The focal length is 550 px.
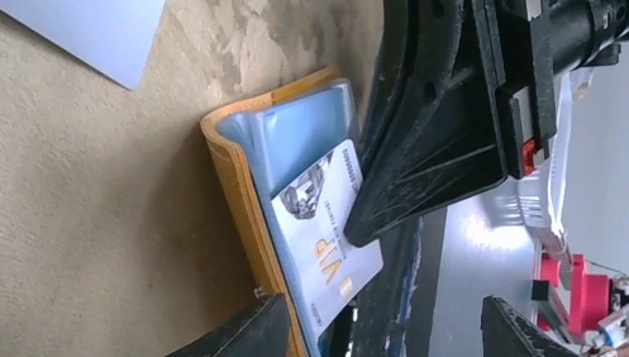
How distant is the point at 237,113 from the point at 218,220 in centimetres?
4.0

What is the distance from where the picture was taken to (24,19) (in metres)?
0.148

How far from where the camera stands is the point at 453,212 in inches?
16.87

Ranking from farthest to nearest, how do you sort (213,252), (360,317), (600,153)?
1. (600,153)
2. (360,317)
3. (213,252)

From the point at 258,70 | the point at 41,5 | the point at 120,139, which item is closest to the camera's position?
the point at 41,5

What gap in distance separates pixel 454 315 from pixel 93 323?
0.327 m

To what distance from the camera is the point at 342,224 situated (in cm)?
25.0

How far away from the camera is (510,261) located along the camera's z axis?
24.45 inches

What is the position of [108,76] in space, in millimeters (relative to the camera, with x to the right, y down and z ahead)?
(-58, -29, 170)

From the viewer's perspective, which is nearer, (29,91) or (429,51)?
(29,91)

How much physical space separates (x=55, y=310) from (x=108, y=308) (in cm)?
1.6

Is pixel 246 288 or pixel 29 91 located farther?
pixel 246 288

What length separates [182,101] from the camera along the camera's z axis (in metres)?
0.196

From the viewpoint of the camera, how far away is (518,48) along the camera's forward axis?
0.213m

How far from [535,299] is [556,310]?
103mm

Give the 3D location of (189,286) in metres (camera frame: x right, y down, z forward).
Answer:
(-0.042, 0.038, 0.195)

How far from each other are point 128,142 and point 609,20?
20.1cm

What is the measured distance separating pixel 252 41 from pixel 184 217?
0.079 m

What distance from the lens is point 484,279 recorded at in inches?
20.35

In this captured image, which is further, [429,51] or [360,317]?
[360,317]

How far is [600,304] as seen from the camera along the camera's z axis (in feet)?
3.027

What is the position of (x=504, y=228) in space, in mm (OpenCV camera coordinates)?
(221, 58, 606)

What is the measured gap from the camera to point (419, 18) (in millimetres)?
213
